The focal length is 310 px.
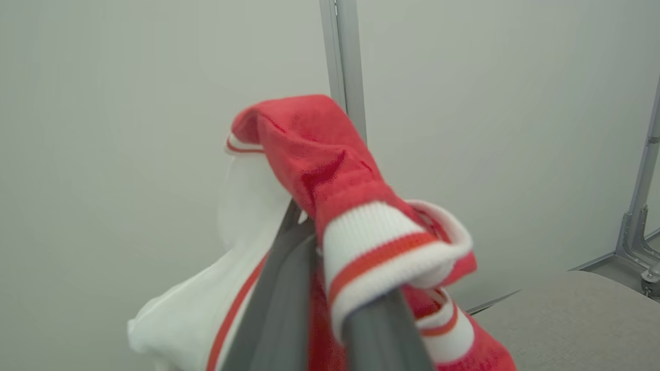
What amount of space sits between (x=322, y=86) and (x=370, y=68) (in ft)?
0.336

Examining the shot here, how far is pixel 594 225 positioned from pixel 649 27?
59.0 cm

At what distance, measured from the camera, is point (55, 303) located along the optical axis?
58.9cm

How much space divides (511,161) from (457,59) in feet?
1.034

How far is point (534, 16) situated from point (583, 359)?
26.57 inches

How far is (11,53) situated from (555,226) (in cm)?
128.0

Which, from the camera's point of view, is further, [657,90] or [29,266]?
[657,90]

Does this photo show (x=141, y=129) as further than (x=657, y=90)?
No

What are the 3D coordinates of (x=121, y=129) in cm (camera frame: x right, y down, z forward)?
(-35.3, -9.4, 51.7)

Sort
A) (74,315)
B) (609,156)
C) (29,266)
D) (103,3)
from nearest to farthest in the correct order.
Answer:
(103,3)
(29,266)
(74,315)
(609,156)

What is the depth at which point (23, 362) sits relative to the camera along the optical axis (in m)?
0.611

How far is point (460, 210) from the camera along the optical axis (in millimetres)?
793

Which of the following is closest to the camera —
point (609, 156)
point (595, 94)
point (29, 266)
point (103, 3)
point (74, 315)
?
point (103, 3)

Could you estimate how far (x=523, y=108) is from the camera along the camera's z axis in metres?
0.731

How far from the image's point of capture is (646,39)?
0.751 meters

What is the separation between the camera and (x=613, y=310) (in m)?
0.586

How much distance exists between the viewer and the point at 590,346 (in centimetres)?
52.5

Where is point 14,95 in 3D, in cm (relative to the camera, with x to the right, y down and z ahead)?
(-46.8, -13.2, 43.6)

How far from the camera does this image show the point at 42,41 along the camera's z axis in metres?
0.438

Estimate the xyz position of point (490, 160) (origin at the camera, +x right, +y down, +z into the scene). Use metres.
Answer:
(0.397, -0.063, 0.761)

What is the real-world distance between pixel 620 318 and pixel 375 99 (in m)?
0.616

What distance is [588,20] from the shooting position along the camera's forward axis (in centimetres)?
68.5

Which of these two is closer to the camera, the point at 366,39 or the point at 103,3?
the point at 103,3
